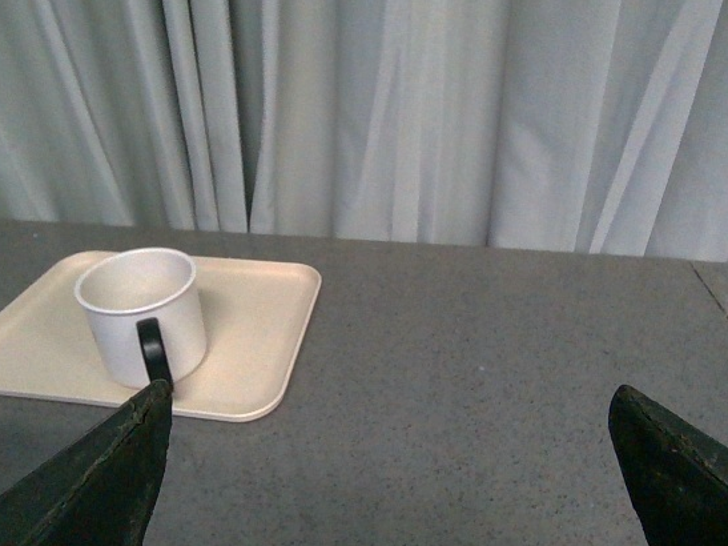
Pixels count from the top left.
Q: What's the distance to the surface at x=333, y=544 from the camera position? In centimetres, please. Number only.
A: 32.8
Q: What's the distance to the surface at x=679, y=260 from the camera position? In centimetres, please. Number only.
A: 63.0
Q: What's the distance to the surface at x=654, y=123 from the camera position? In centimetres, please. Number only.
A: 52.3
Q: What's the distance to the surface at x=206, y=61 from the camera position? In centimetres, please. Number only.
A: 56.9
